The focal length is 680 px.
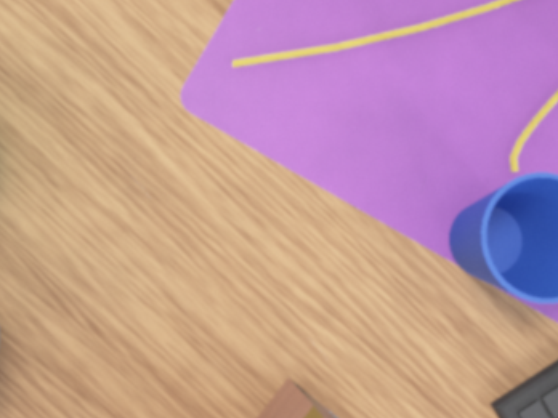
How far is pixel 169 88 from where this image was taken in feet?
1.52

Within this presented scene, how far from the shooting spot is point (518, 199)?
459 mm

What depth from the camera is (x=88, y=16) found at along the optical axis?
18.04 inches

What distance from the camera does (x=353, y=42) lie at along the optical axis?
47.7 centimetres

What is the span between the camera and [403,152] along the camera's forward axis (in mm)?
482

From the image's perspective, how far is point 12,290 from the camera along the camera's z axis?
0.44 meters

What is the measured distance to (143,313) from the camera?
450 millimetres

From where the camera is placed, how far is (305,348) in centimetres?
46.4
